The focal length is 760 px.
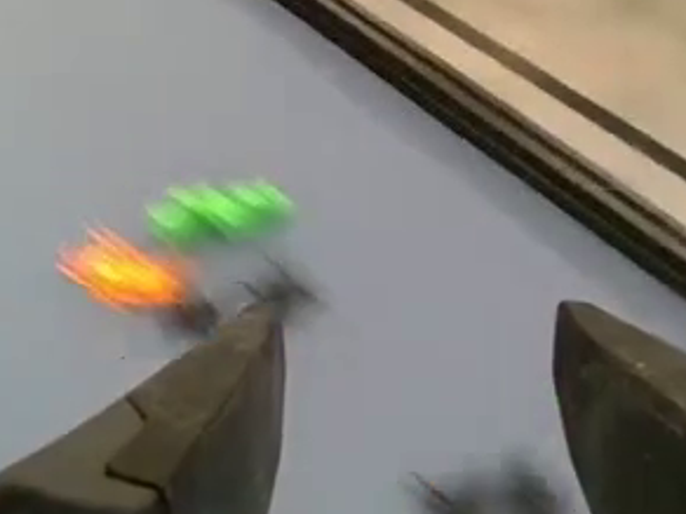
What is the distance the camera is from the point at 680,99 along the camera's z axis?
1967 mm

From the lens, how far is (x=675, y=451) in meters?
0.076

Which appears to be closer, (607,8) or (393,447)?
(393,447)

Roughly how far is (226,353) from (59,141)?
0.303m

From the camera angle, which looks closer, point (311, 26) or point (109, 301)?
point (109, 301)

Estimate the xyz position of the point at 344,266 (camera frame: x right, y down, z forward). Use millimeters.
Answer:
(1, 3, 324)

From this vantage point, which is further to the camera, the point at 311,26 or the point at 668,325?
the point at 311,26

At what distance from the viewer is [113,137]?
0.362 m

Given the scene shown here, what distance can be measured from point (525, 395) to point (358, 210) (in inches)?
4.38

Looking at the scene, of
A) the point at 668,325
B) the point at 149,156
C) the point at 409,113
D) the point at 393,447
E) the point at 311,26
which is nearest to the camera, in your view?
the point at 393,447

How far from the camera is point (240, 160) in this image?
0.360 metres

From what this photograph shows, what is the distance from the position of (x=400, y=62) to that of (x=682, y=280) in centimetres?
18.1

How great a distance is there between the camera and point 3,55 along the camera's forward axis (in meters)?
0.394

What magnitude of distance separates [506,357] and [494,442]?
3.8cm

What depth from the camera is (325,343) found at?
0.298m

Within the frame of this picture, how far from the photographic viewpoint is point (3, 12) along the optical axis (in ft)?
1.377

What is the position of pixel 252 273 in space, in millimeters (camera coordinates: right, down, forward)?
(-37, 6, 317)

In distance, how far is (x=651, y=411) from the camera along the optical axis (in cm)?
8.0

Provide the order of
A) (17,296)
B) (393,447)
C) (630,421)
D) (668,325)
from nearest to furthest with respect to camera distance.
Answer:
(630,421), (393,447), (17,296), (668,325)

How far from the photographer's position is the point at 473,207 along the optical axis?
14.04 inches

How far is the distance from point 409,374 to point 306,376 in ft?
0.128

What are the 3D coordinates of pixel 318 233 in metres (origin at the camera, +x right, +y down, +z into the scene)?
(-0.011, -0.011, 0.335)

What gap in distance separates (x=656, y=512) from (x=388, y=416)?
20.2 cm
